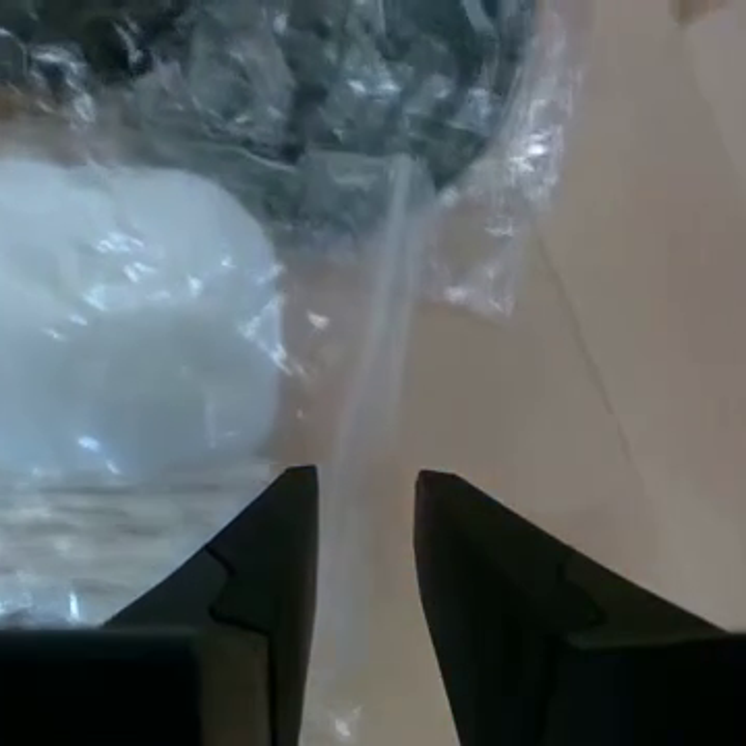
The arm's lateral step to align the jaws with the white plastic-wrapped packet located at (54, 340) is 1.9 in left.
In the gripper's frame, the white plastic-wrapped packet located at (54, 340) sits relative to its pointing line, up or down, at 1.0 in up.
